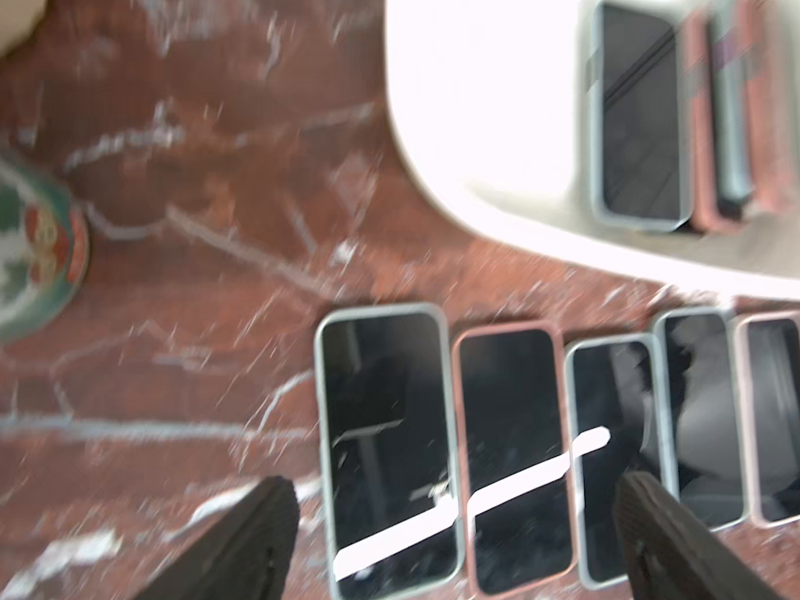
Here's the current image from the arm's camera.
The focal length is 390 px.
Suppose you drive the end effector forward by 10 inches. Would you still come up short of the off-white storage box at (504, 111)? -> No.
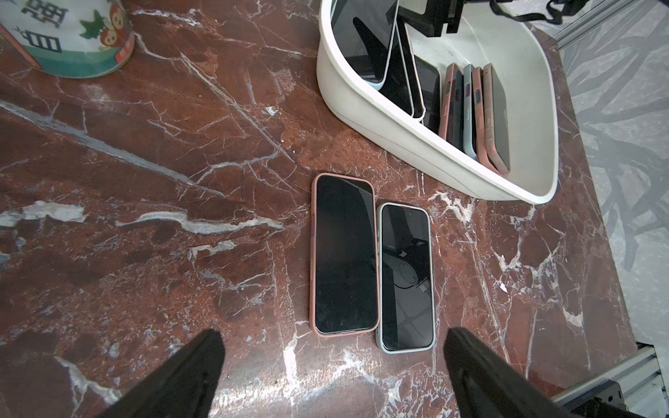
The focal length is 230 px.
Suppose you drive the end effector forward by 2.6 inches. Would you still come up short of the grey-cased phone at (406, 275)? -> Yes.
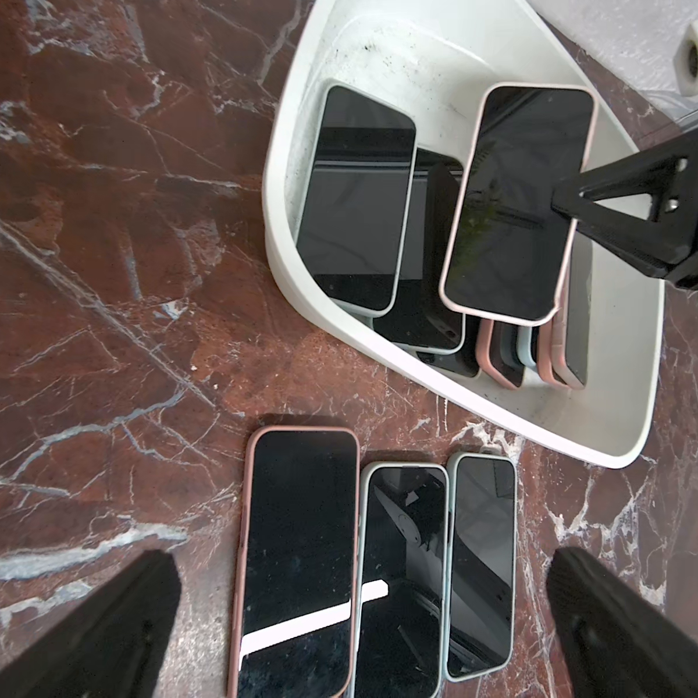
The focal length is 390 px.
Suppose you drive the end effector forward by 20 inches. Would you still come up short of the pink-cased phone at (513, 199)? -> No.
